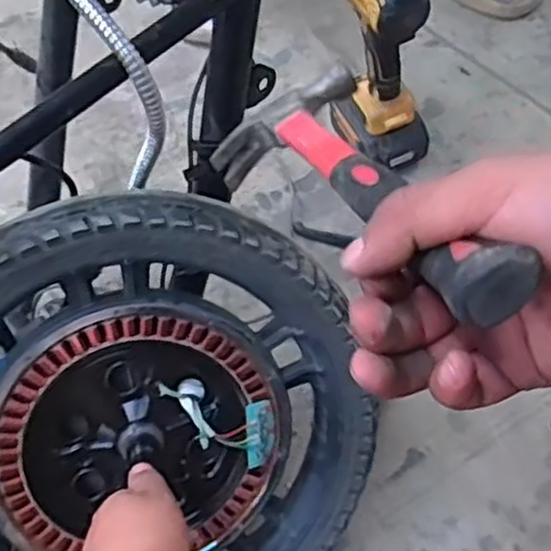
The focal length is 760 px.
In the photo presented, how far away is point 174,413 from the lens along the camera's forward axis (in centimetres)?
59.8

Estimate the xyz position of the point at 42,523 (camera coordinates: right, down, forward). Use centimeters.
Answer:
(-17.6, 18.7, 59.5)

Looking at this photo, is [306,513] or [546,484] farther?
[546,484]

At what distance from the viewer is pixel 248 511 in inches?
24.83

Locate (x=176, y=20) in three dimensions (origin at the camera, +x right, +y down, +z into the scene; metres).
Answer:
(-0.064, -0.165, 0.483)

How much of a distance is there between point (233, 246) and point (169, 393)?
0.430 ft

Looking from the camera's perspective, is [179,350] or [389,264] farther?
[179,350]

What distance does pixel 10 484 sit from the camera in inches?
22.66

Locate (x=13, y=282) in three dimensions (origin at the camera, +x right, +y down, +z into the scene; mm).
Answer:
(-177, 4, 521)

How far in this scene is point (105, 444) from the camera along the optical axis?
0.594 meters

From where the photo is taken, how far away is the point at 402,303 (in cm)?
28.5

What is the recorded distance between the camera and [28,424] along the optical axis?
570 mm

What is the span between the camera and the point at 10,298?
528 mm

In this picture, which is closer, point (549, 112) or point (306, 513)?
point (306, 513)

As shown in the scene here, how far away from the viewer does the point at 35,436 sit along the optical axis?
1.898 feet

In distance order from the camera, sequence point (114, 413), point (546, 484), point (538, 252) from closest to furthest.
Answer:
point (538, 252)
point (114, 413)
point (546, 484)

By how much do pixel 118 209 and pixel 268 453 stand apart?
23.3 centimetres

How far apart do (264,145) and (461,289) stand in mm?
256

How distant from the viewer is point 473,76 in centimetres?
98.0

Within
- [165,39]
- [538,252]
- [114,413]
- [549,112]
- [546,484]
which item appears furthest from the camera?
[549,112]

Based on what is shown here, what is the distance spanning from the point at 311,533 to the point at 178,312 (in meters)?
0.217

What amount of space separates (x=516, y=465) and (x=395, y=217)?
0.552 meters

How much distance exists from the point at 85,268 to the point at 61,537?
0.712ft
